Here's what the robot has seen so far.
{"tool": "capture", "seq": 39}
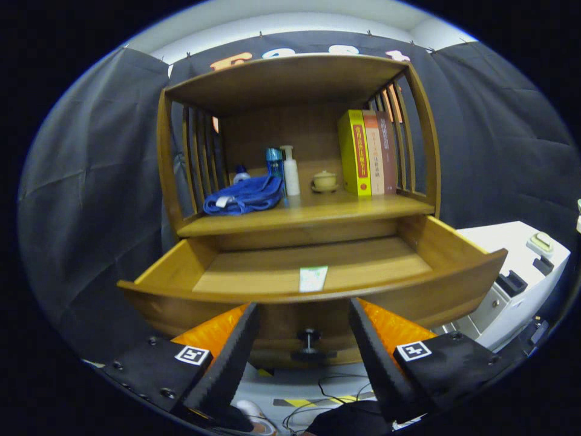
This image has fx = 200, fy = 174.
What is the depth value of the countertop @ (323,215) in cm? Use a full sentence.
The countertop @ (323,215) sits 37.6 cm from the camera.
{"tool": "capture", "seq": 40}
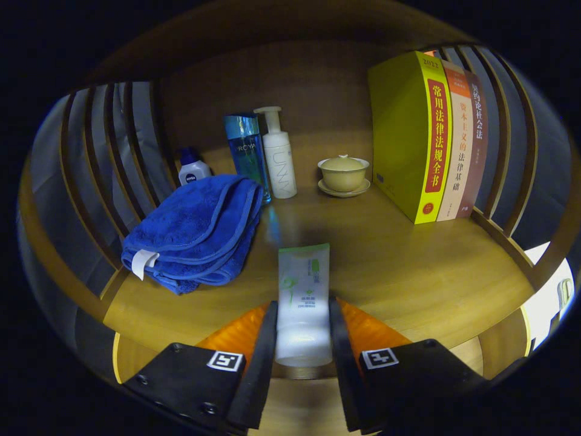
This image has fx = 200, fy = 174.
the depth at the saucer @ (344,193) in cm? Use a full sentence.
Seen from the camera, the saucer @ (344,193) lies at a depth of 31.8 cm.
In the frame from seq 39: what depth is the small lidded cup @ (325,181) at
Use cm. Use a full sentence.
The distance between the lens and the small lidded cup @ (325,181) is 61.9 cm.
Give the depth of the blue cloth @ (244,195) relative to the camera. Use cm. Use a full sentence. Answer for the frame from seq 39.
The blue cloth @ (244,195) appears at a camera distance of 47.8 cm.
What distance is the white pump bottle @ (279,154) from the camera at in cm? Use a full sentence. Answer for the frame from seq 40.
Relative to the camera, the white pump bottle @ (279,154) sits at a depth of 32.2 cm.
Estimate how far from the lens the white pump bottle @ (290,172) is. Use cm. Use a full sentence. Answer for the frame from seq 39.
The depth of the white pump bottle @ (290,172) is 65.5 cm.
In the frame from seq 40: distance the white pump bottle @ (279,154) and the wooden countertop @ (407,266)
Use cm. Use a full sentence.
From the white pump bottle @ (279,154) to the wooden countertop @ (407,266) it is 27.3 cm.
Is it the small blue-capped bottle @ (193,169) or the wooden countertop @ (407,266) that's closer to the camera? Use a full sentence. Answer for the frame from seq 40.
Of the wooden countertop @ (407,266) and the small blue-capped bottle @ (193,169), the one nearer the lens is the wooden countertop.
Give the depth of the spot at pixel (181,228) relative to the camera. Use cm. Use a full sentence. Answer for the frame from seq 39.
From where the picture was taken, the spot at pixel (181,228) is about 40.9 cm away.
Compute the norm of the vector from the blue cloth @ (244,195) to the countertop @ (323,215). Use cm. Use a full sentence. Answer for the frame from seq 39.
The distance from the blue cloth @ (244,195) to the countertop @ (323,215) is 21.1 cm.
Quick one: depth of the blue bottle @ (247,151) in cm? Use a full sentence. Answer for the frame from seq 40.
The depth of the blue bottle @ (247,151) is 29.8 cm.
